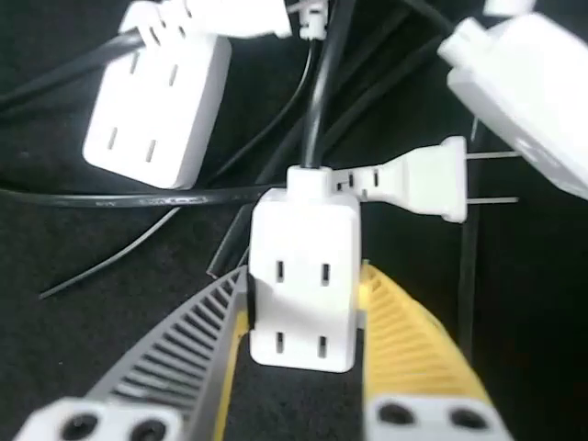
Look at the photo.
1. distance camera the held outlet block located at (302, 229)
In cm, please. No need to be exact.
about 11 cm
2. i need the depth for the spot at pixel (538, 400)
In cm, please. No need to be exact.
about 13 cm
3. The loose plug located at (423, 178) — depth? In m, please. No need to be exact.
about 0.12 m
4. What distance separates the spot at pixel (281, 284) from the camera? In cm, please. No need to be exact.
about 11 cm
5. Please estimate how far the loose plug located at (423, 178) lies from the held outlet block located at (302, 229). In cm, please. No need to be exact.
about 4 cm
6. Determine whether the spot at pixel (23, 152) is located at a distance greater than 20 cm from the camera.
no
